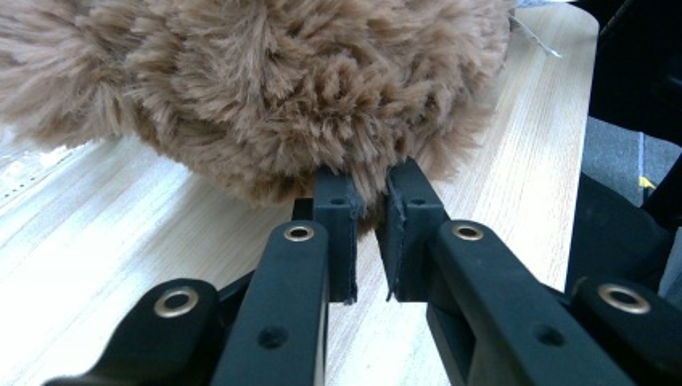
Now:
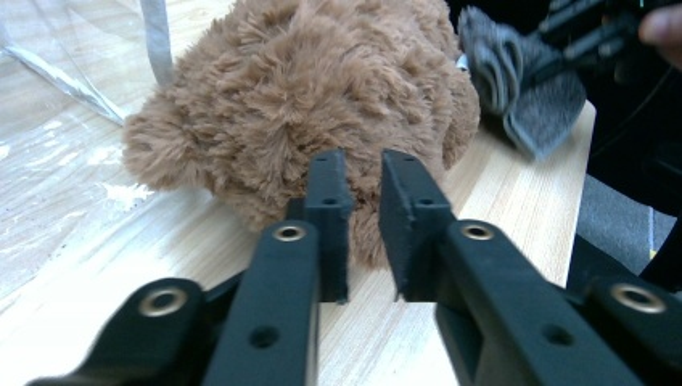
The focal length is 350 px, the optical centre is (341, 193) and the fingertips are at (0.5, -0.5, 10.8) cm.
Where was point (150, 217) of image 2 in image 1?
[64, 184]
